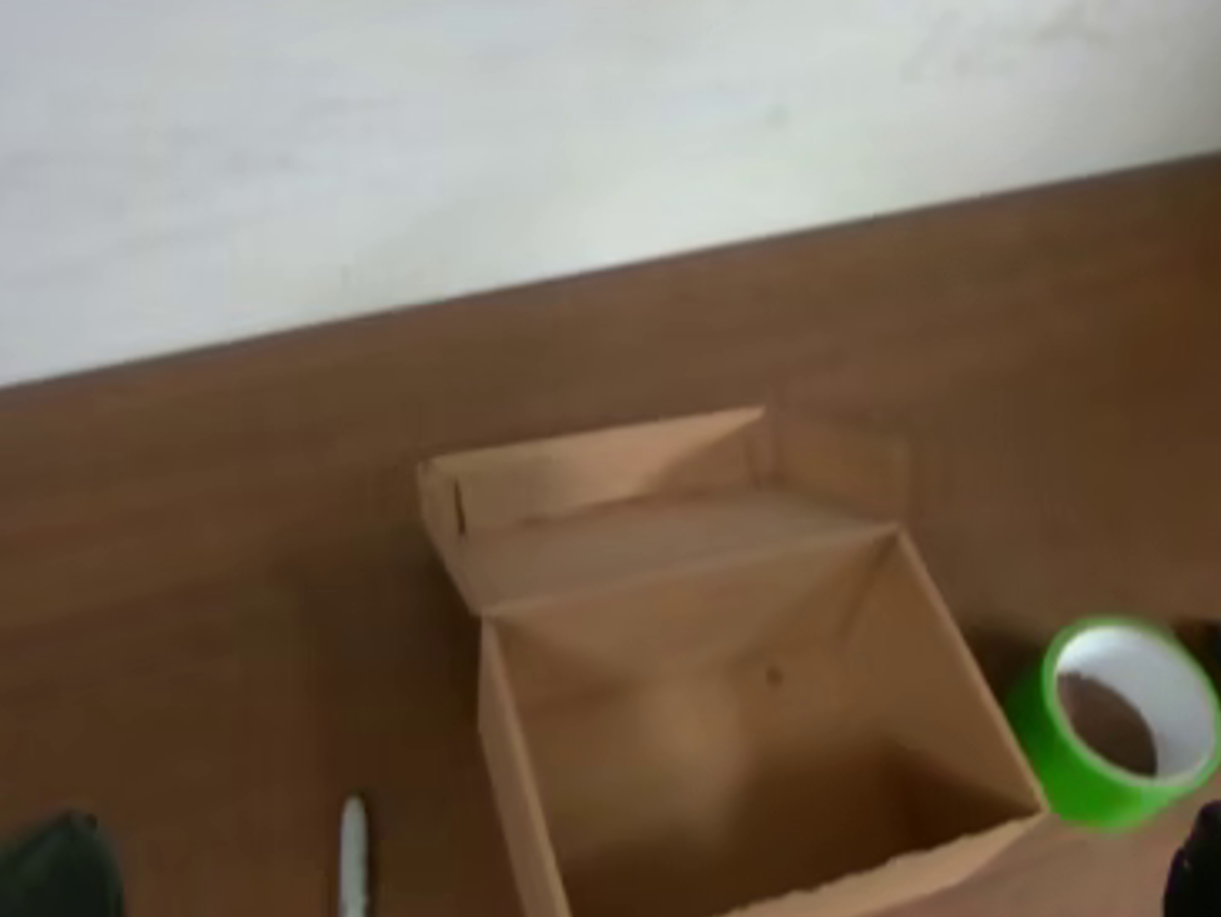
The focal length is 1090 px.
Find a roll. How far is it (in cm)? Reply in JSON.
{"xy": [1115, 664], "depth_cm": 55.5}
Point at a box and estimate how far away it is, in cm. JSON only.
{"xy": [761, 774], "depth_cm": 51.4}
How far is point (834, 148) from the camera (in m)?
0.697
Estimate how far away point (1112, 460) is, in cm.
66.4
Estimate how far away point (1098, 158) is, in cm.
82.1
